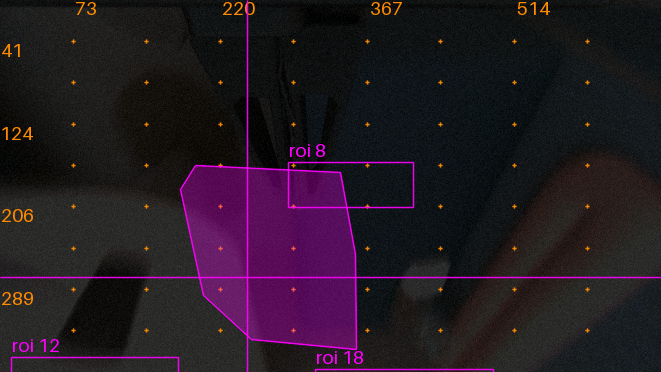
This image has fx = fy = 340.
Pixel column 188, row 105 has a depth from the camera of 112 centimeters.
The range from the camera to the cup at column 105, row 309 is 41 centimeters.
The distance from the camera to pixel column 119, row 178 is 131 centimeters.
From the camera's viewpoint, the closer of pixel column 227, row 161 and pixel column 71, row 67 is pixel column 71, row 67.
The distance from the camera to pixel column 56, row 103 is 108 centimeters.
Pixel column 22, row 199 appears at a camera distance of 37 centimeters.
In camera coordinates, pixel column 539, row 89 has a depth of 68 centimeters.
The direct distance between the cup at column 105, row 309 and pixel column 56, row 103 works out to 99 centimeters.
